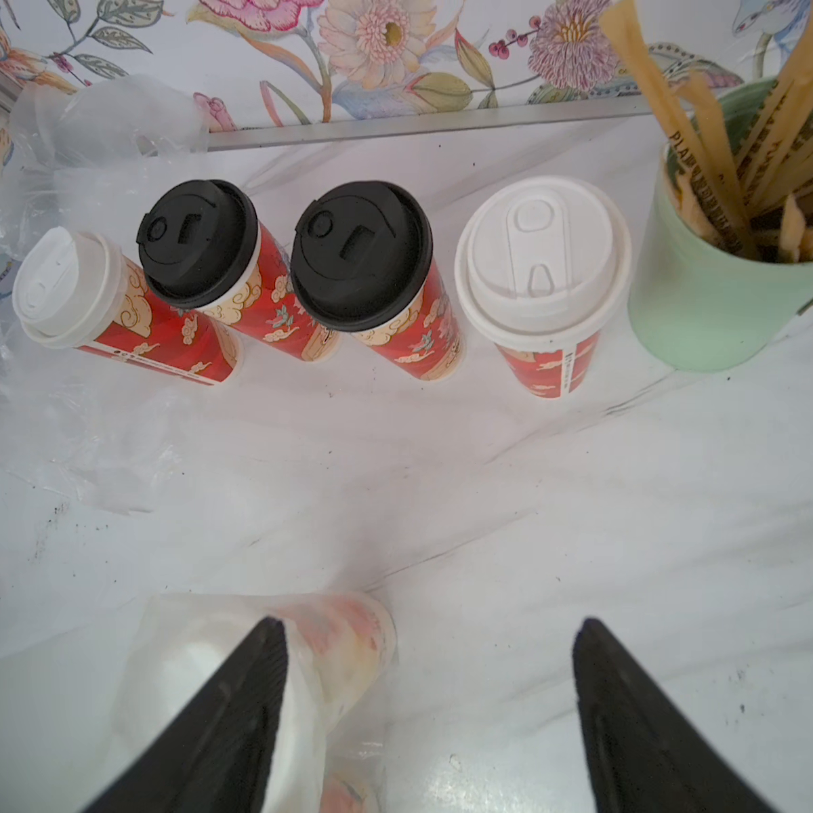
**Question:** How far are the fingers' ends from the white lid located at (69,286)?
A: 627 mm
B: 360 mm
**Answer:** B

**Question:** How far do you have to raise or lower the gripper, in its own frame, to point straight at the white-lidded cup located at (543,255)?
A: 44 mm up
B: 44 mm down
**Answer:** A

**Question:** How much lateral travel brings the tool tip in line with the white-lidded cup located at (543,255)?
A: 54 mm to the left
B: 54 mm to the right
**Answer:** B

